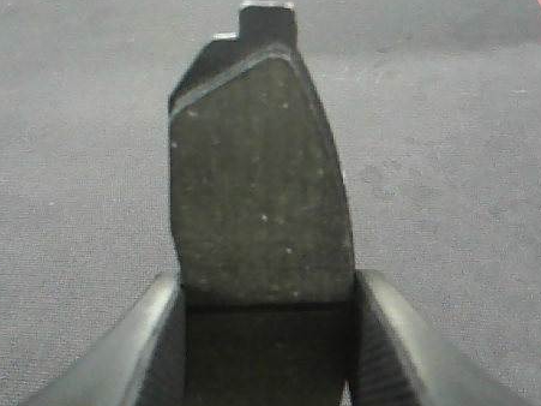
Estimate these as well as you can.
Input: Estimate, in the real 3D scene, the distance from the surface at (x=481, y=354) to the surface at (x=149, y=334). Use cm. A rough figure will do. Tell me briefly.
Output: approx 31 centimeters
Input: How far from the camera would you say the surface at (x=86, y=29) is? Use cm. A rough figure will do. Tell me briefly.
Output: It's about 76 centimeters away.
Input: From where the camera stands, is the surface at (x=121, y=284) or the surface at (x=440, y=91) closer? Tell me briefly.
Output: The surface at (x=121, y=284) is closest.
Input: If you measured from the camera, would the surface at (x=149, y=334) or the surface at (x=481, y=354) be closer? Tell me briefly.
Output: The surface at (x=149, y=334) is closer.
